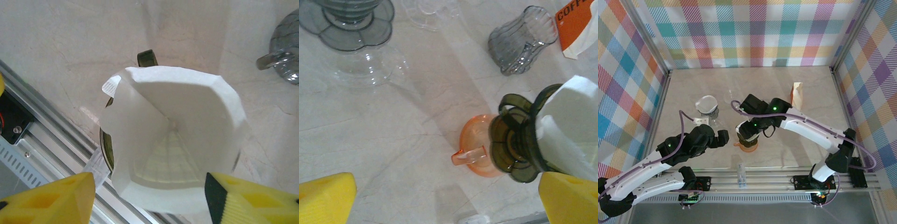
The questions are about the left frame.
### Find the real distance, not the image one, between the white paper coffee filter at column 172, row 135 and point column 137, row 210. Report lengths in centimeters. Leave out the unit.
19.9

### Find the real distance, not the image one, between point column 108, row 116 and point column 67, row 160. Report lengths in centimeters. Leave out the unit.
26.2

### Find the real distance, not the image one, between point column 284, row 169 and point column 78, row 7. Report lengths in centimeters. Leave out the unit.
42.1

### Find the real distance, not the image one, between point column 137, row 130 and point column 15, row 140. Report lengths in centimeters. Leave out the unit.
30.7

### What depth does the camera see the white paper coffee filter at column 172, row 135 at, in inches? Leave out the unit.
7.7

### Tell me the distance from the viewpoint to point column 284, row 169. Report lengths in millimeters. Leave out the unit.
277

